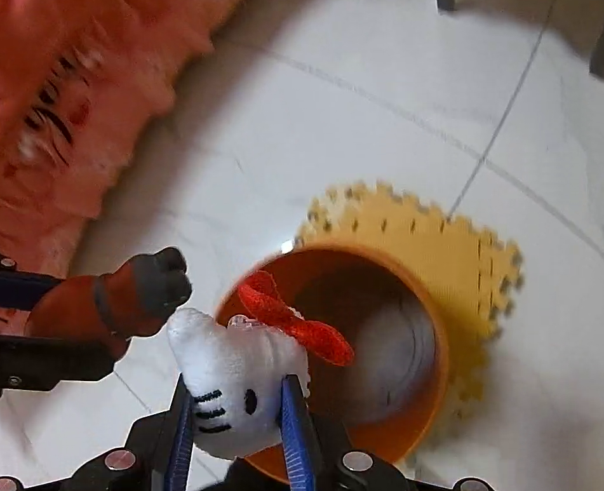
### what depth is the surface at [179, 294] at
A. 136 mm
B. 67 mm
A. 136 mm

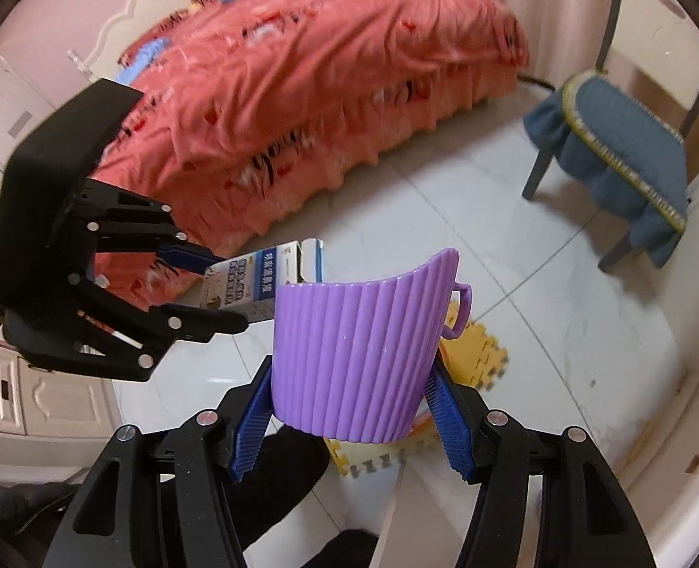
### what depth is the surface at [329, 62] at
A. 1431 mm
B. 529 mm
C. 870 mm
B. 529 mm

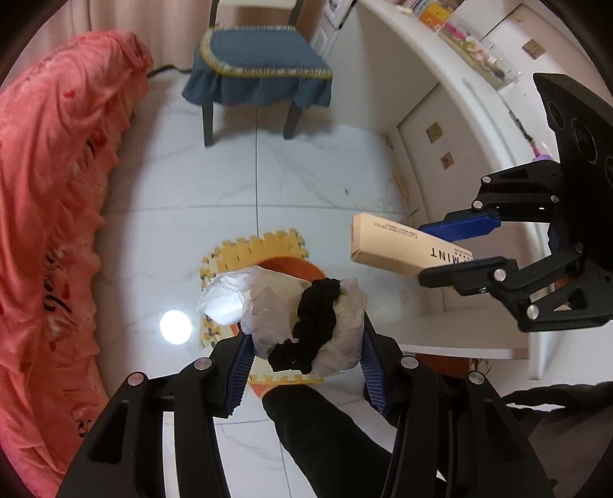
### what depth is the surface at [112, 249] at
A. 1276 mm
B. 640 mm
B. 640 mm

